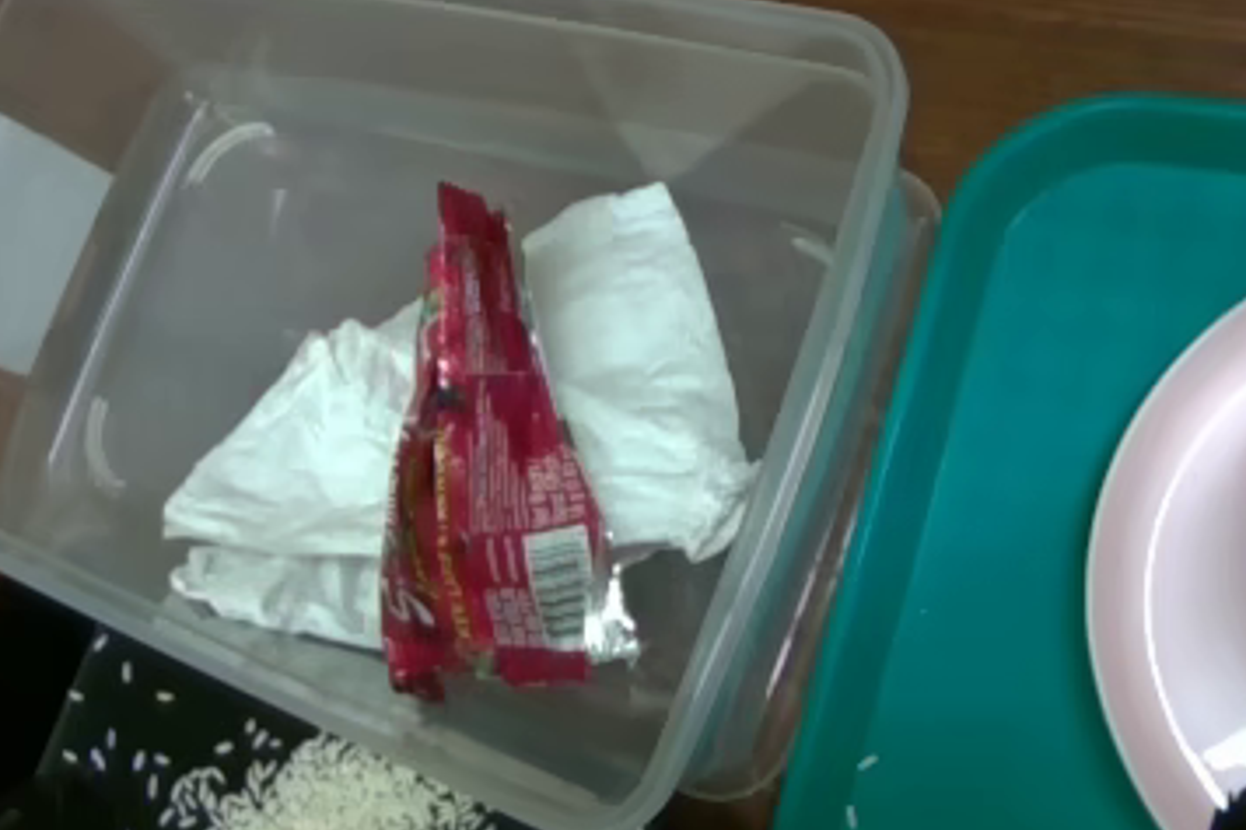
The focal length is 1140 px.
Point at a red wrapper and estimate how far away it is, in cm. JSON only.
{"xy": [495, 555], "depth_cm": 30.0}
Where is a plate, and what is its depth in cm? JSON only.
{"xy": [1233, 709], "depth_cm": 27.4}
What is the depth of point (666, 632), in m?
0.320
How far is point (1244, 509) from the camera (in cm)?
28.2
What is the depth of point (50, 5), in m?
0.378
